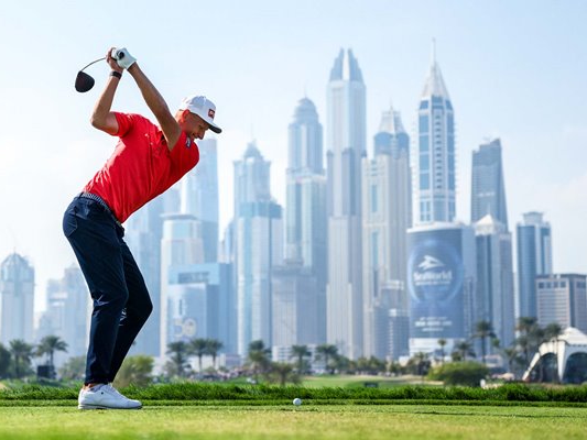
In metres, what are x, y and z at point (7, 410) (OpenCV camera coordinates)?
(-2.20, 1.47, 8.56)

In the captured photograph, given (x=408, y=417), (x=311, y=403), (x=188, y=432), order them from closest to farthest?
(x=188, y=432) → (x=408, y=417) → (x=311, y=403)

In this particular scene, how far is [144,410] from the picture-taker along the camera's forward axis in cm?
808

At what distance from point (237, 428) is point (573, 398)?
6816 mm

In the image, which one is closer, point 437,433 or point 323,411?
point 437,433

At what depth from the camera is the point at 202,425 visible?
6.58m

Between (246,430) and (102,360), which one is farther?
(102,360)

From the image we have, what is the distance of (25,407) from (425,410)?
331 centimetres

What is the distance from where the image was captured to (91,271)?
324 inches

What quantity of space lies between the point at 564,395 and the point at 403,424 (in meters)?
6.08

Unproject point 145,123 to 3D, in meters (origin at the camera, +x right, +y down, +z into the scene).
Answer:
(-1.12, -0.73, 8.47)

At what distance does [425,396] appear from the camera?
40.3 feet

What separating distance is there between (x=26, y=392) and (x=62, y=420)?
16.4 feet

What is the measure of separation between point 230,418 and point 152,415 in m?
0.60

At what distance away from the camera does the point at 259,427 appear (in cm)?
649

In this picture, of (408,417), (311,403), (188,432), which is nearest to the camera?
(188,432)

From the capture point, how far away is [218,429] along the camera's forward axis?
6.31 meters

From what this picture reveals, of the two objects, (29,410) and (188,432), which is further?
(29,410)

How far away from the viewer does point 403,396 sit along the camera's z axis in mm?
12434

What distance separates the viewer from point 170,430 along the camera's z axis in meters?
6.20

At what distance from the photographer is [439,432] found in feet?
21.0

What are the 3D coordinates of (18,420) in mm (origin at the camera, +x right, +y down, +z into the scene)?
(-1776, 1297, 7183)

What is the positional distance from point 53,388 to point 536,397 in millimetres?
5173
